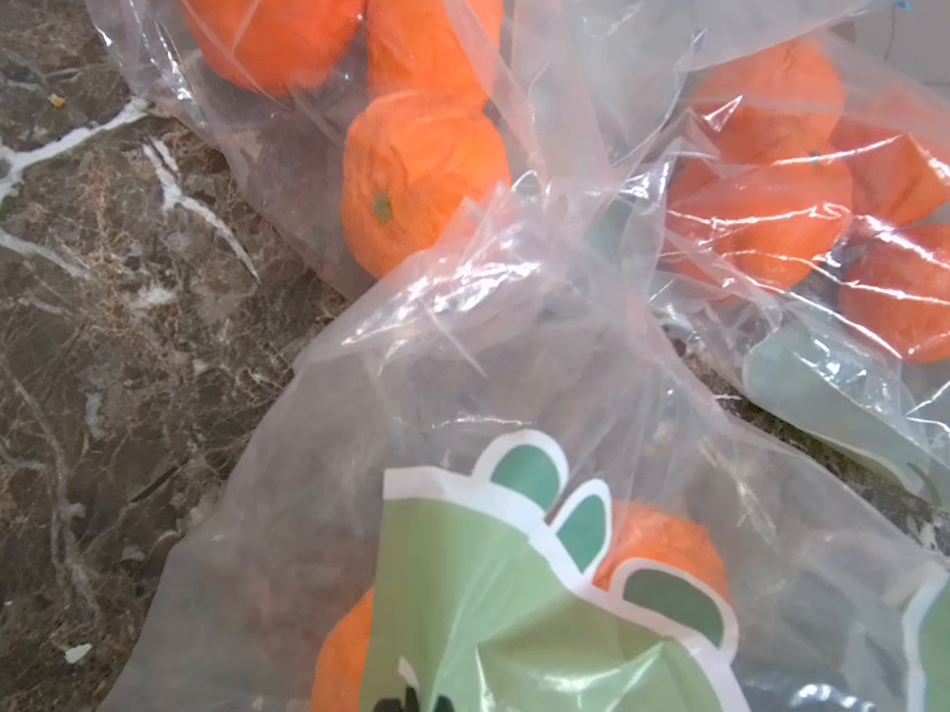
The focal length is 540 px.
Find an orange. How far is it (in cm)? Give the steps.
Position in the image: (271, 39)
Edges: (187, 20), (360, 20)
Size in pixels = 360 - 187 = 173 px
Actual size ≈ 6.0 cm
Depth = focal length * actual size / size in pixels = 540 * 6.0 / 173 = 18.7 cm
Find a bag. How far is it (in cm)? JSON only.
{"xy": [876, 281], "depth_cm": 27.8}
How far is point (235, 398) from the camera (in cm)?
20.0
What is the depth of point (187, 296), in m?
0.206
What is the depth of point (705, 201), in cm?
22.4
